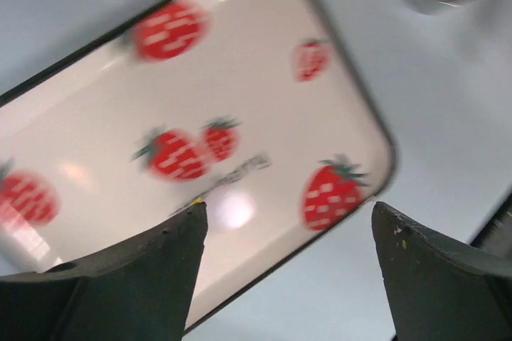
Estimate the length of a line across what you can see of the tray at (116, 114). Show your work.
Real span ≈ 36.7 cm
Edges: (18, 265), (346, 64)
Span in the image = sqrt((346 - 18)^2 + (265 - 64)^2) = 385 px
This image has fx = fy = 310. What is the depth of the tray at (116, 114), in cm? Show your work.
Distance from the camera = focal length * real span / span in the image = 310 * 36.7 / 385 = 29.6 cm
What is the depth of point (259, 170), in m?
0.315
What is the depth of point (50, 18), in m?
0.253
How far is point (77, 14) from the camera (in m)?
0.257
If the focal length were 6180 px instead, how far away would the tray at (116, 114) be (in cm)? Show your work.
Distance from the camera = focal length * real span / span in the image = 6180 * 36.7 / 385 = 589.1 cm
